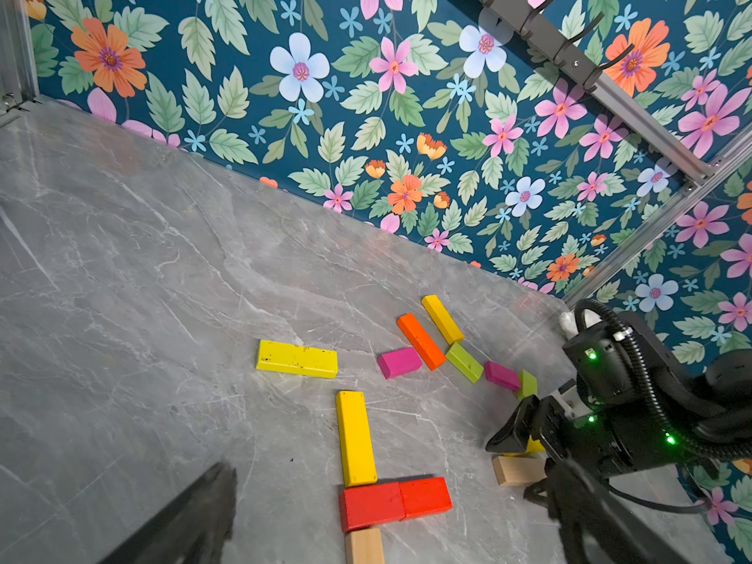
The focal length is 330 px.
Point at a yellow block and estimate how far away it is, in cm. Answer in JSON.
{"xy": [359, 467], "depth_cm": 32.0}
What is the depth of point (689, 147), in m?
0.669
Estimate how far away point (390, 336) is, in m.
0.481
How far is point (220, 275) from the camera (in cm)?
40.4
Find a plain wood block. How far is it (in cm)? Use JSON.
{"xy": [362, 542], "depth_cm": 28.0}
